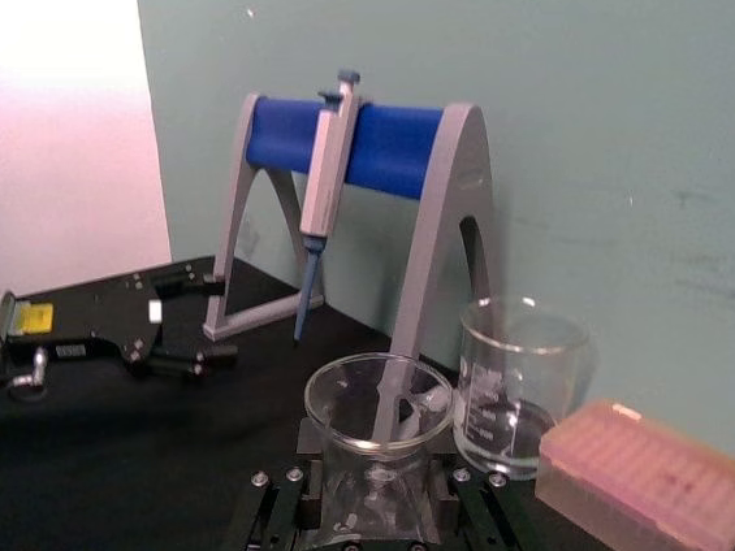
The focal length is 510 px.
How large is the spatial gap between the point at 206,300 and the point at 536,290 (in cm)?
44.1

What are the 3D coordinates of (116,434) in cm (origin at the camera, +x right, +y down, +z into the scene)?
(-21.6, 13.7, 43.2)

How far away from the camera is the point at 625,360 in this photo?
41.3 cm

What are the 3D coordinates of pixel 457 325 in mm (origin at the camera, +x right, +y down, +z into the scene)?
(94, 52, 540)

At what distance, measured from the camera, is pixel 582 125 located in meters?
0.393

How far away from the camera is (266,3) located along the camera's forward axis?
64.3cm

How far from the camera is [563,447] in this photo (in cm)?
36.2

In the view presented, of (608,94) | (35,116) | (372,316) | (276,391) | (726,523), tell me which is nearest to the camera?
(726,523)

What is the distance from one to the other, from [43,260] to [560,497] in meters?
0.941

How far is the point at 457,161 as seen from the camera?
0.363m

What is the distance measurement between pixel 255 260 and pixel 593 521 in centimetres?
61.3

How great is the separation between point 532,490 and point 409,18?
16.89 inches

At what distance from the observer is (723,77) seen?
0.320 metres

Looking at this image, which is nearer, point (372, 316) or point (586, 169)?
point (586, 169)

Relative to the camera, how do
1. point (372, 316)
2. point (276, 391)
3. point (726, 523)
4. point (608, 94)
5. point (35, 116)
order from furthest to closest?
point (35, 116)
point (372, 316)
point (276, 391)
point (608, 94)
point (726, 523)

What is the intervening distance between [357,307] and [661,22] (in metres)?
0.432

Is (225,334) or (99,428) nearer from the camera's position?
(99,428)

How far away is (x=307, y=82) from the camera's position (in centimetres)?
62.0

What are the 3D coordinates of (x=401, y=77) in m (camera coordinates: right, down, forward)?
(0.034, -0.199, 0.513)

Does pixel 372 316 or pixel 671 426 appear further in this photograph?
pixel 372 316

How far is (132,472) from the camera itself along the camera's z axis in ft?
1.288

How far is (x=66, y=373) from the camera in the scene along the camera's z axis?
0.517 metres

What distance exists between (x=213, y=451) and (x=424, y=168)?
0.285 metres
